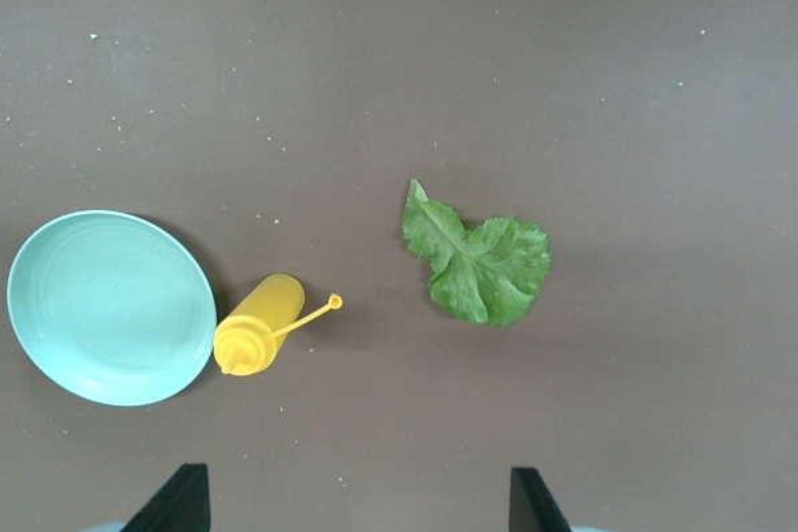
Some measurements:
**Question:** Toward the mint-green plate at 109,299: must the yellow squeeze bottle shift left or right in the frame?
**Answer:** left

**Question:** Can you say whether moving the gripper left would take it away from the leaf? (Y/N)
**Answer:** Y

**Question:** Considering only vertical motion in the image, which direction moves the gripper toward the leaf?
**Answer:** up

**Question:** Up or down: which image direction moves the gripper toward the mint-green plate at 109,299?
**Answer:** up

